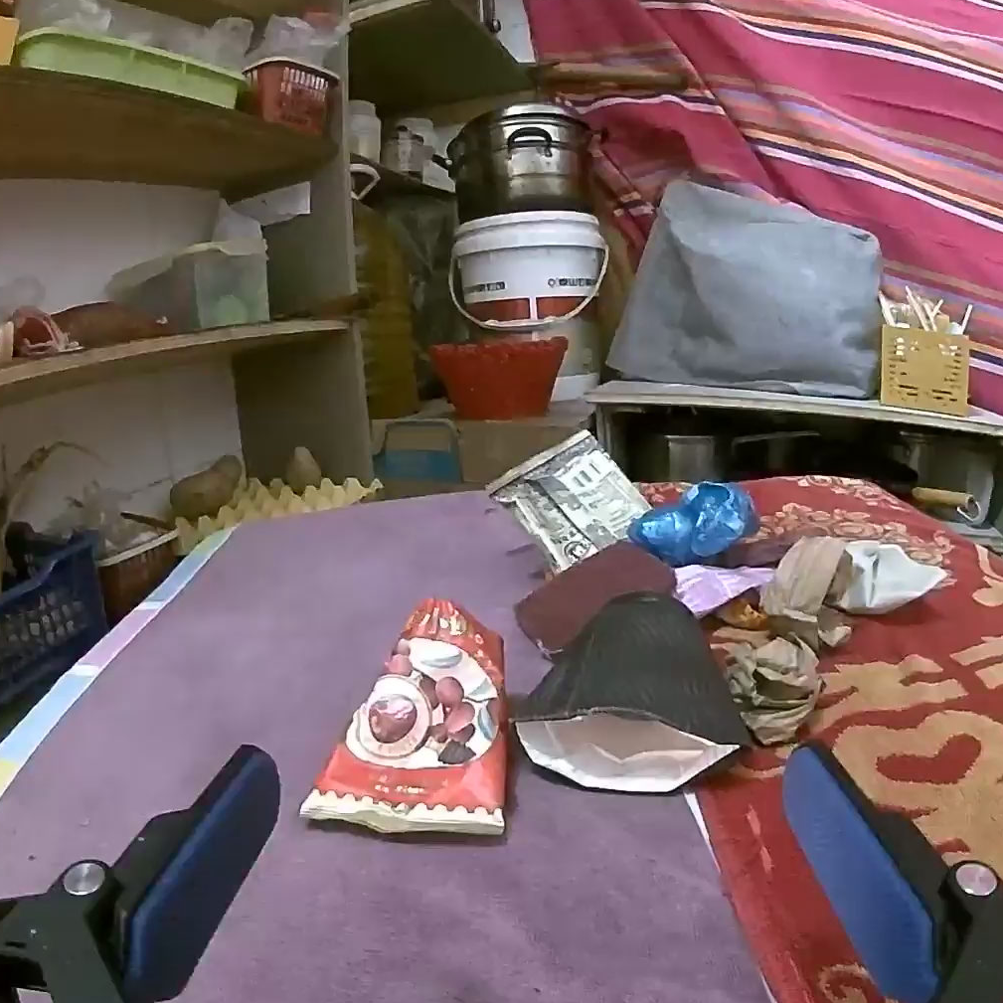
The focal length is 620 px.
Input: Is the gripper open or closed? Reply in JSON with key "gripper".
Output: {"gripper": "open"}
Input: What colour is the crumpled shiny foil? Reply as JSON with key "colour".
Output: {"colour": "blue"}
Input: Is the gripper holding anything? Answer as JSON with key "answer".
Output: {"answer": "no"}
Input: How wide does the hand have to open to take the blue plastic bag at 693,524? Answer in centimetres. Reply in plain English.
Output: The breadth of the blue plastic bag at 693,524 is about 4.1 centimeters.
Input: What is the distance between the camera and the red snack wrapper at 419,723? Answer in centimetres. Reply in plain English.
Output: The red snack wrapper at 419,723 has a depth from the camera of 23.5 centimeters.
